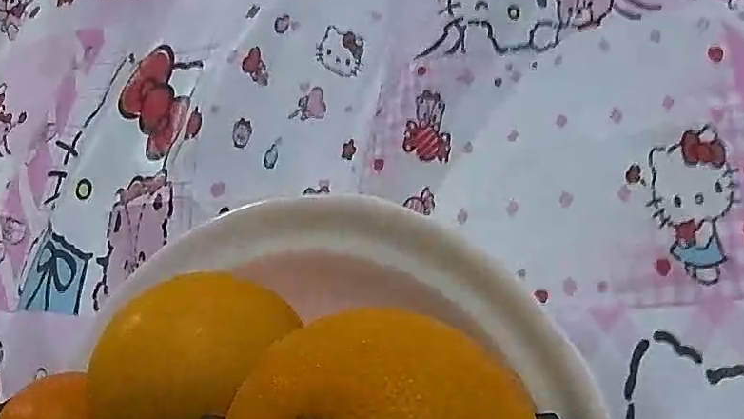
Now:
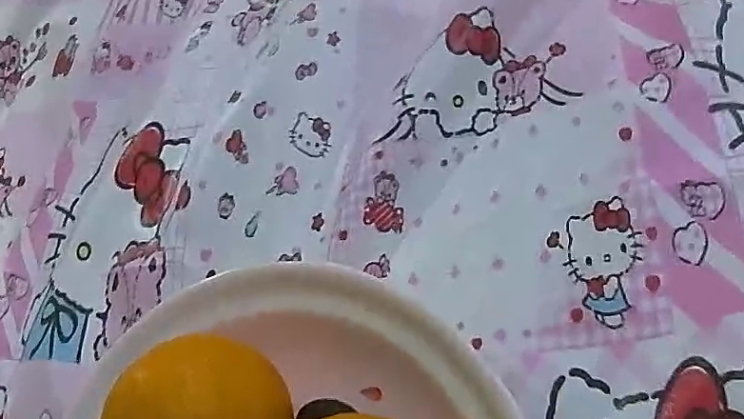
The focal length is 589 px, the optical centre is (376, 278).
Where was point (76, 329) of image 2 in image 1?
[74, 276]
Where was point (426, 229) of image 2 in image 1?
[478, 157]
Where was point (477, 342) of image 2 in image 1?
[542, 294]
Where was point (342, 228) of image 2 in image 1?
[378, 155]
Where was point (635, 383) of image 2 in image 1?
[732, 352]
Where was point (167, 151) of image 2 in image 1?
[177, 76]
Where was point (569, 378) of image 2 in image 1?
[653, 343]
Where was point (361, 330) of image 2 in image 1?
[399, 278]
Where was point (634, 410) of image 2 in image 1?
[730, 387]
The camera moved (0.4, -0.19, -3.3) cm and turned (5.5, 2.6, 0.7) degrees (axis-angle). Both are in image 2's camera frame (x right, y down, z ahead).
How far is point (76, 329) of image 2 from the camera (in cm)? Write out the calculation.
Same point in image 1: (74, 276)
Lens distortion: too large to triangulate
Depth ≈ 24.8 cm
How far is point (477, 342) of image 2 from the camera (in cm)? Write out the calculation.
Same point in image 1: (542, 294)
Lens distortion: small
Without the rotation = (542, 294) rotated by (-5.5, -2.6, -0.7) degrees = (515, 349)
Shift in x = 515 - 477 = 38 px
Pixels from centre = 515 - 376 = 139 px
Depth = (focal length * move right - pixels from centre * move ahead) / shift = (589 * 0.4 - 139 * (-3.3)) / 38 = (235.6 - (-458.7)) / 38 = 694.3 / 38 = 18.3 cm
